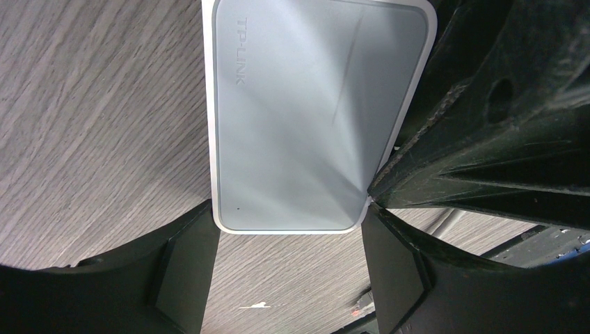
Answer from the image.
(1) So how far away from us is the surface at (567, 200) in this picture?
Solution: 0.090 metres
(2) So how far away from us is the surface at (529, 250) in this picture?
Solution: 0.246 metres
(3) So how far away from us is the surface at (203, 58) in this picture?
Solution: 0.109 metres
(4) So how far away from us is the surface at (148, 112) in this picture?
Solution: 0.119 metres
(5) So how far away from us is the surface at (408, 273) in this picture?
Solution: 0.085 metres
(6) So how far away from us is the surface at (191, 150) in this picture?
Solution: 0.133 metres
